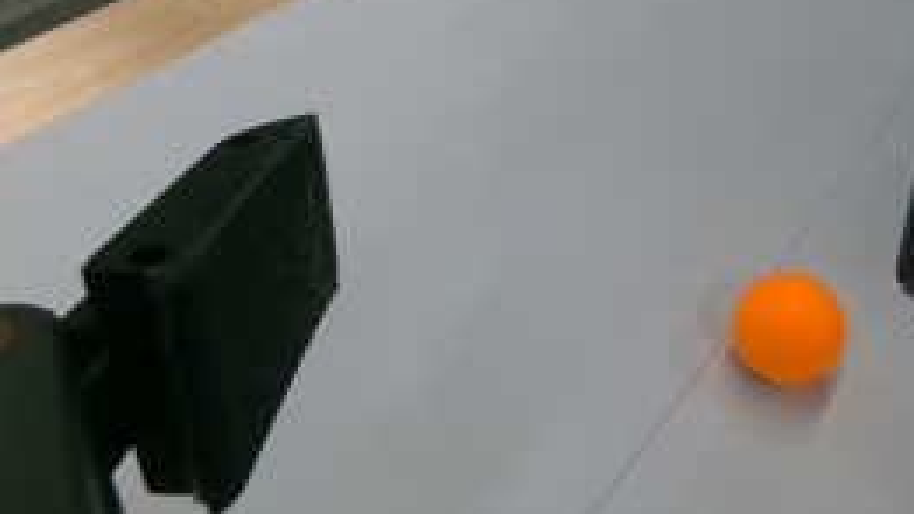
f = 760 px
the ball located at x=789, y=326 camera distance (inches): 10
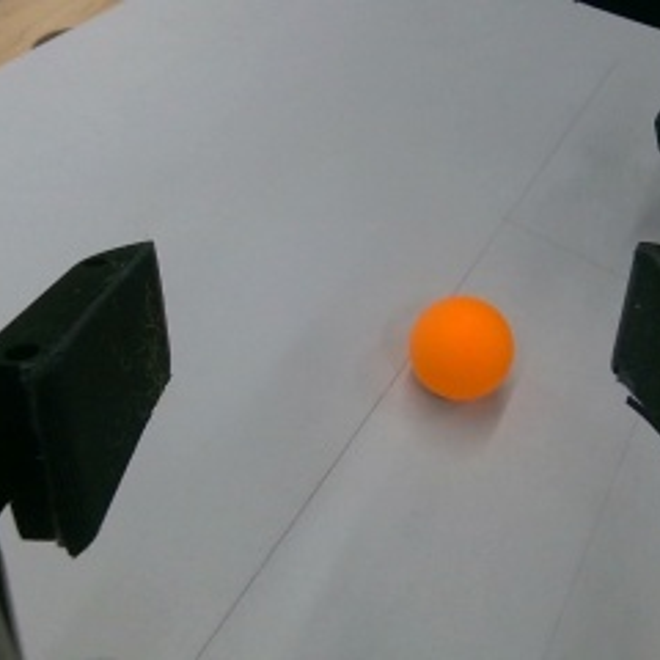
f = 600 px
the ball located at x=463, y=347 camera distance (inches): 8
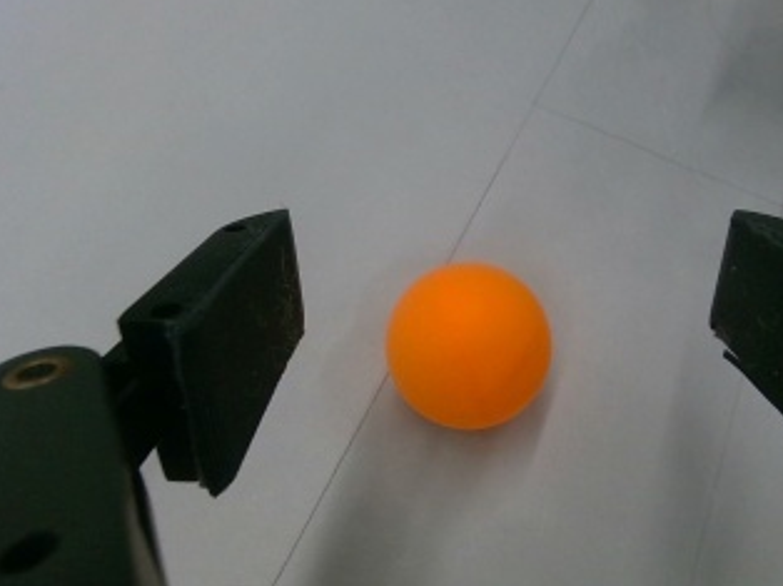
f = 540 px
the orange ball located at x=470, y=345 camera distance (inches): 5
